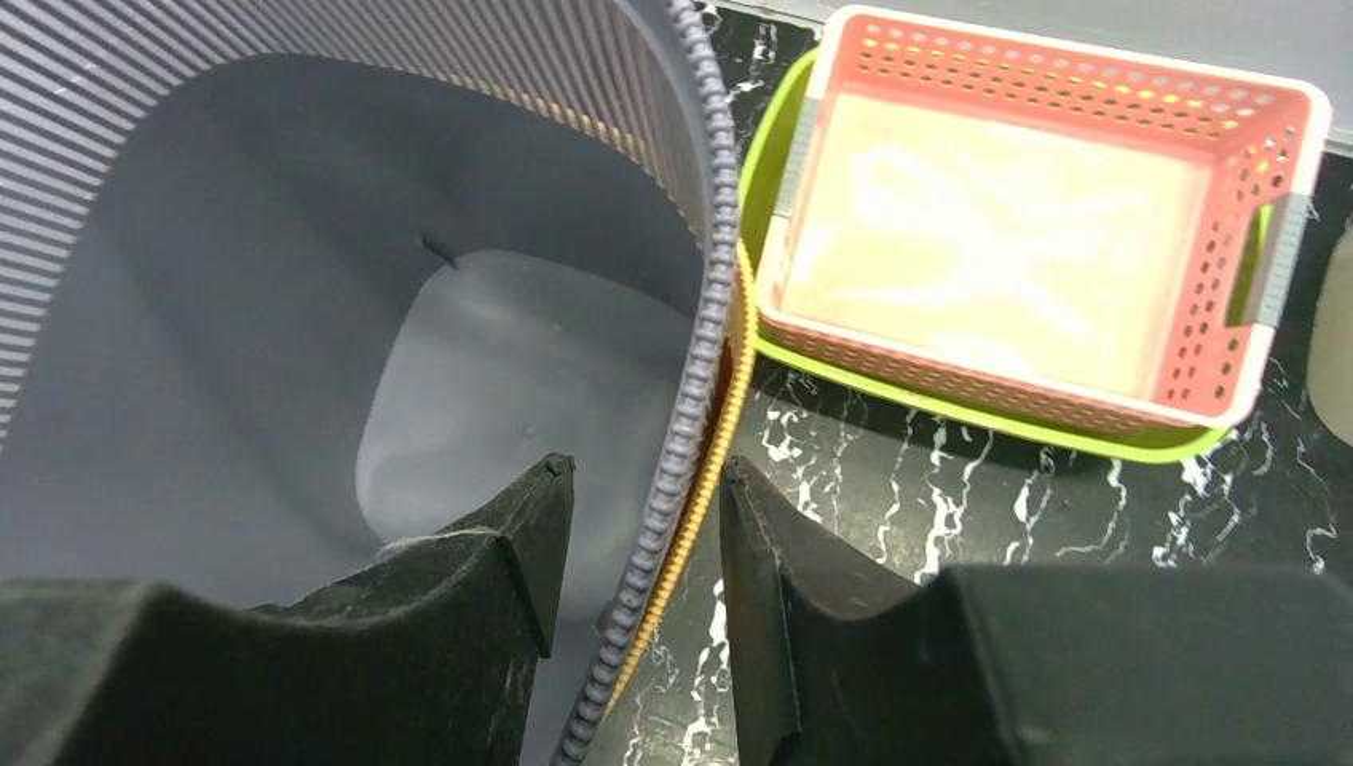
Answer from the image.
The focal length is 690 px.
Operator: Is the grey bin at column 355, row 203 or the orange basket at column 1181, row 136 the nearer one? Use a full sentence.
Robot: In the depth comparison of the grey bin at column 355, row 203 and the orange basket at column 1181, row 136, the closer one is the grey bin.
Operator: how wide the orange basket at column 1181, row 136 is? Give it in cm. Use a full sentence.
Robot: To fit around the orange basket at column 1181, row 136, the fingers should spread 30.0 cm.
